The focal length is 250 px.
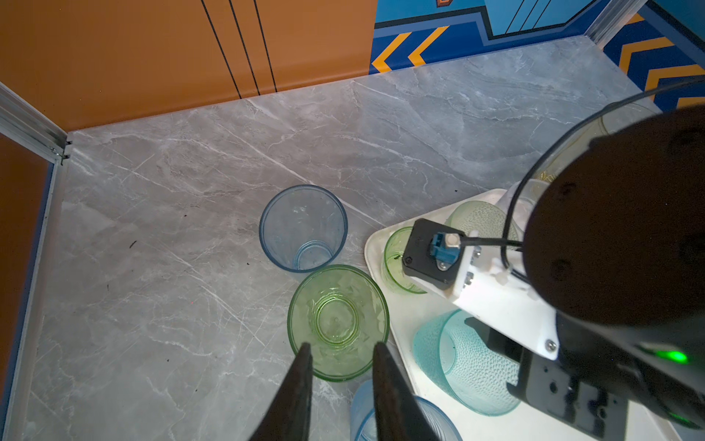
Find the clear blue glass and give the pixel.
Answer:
(303,229)

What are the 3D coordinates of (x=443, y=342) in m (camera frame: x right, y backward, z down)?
(0.089, -0.219, 0.105)

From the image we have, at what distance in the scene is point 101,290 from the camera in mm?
338

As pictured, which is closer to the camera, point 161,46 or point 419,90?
point 161,46

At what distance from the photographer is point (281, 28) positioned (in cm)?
42.0

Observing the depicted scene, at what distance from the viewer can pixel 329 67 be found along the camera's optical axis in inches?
19.81

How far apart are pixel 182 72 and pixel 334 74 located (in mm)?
280

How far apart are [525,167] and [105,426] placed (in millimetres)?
685

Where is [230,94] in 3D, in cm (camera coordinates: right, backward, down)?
(-22.6, -49.3, -22.5)

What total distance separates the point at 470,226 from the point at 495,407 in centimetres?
15.7

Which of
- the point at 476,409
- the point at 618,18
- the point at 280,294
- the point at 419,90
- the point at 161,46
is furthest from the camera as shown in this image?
the point at 618,18

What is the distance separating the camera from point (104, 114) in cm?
45.3

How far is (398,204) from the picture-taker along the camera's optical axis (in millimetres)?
402

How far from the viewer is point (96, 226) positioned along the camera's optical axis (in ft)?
1.221

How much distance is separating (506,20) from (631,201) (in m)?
0.665

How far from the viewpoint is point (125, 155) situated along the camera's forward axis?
422mm

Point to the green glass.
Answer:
[338, 320]

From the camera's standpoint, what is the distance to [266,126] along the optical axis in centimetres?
45.5

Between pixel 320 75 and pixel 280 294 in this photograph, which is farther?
pixel 320 75
